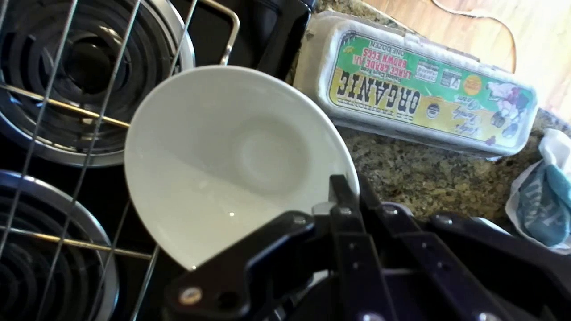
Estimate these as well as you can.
Relative to the camera, the egg carton at x=318, y=62 sits at a depth of 30.4 cm.
The true width of the green-and-yellow label at x=428, y=96 is 6.7 cm.
In the real scene, the bowl at x=209, y=165 and the green-and-yellow label at x=428, y=96 are separated by 24.4 cm, point to point.
Of the bowl at x=209, y=165 and the green-and-yellow label at x=428, y=96, the one in front from the camera's view is the bowl.
